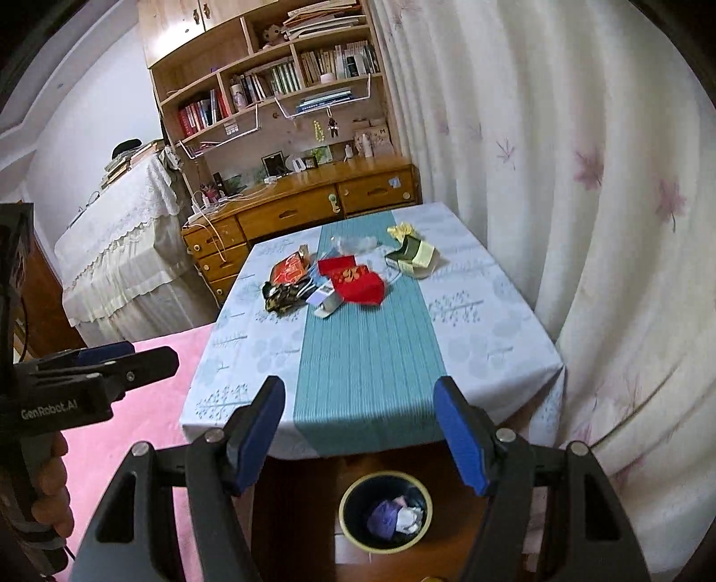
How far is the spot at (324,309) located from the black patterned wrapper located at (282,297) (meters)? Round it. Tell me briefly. Looks like 0.09 meters.
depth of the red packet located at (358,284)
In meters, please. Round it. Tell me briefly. 0.53 meters.
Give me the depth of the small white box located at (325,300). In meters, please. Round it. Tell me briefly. Roughly 0.51 meters.
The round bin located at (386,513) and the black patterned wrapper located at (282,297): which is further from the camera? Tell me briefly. The farther one is the round bin.
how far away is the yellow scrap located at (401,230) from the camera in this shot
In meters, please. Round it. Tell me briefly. Maybe 0.65 meters.
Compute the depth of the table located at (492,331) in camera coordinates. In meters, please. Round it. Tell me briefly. It's about 0.41 meters away.
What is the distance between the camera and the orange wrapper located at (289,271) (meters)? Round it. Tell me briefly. 0.63 meters, roughly.
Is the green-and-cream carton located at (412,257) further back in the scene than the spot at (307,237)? No
